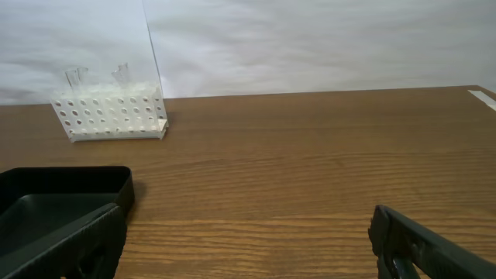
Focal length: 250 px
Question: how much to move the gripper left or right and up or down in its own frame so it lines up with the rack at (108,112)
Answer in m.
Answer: 0.251 to the left; 0.093 down

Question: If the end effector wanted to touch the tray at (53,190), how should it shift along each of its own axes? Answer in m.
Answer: 0.279 to the left; 0.157 down; 0.205 forward

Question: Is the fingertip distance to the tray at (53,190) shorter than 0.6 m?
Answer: Yes.

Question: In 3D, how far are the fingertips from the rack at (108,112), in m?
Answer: 0.433

